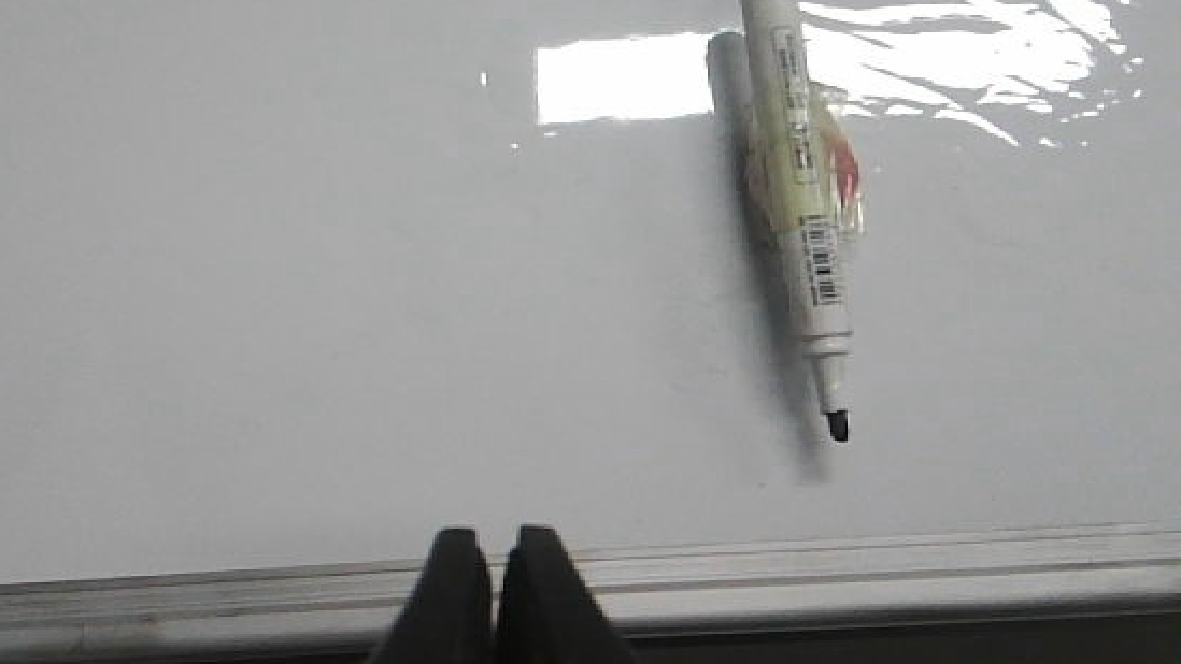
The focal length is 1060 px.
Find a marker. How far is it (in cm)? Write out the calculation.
Position in the image: (797, 157)
Edge pixels: (768, 193), (830, 184)
Size in the image = √((830 - 768)² + (193 - 184)²) = 63 px
Real size ≈ 1.6 cm
Distance from the camera = focal length × real size / size in the image = 1060 × 1.6 / 63 = 26.9 cm
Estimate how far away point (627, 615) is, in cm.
26.3
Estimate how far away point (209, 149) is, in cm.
30.6
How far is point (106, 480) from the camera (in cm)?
27.9
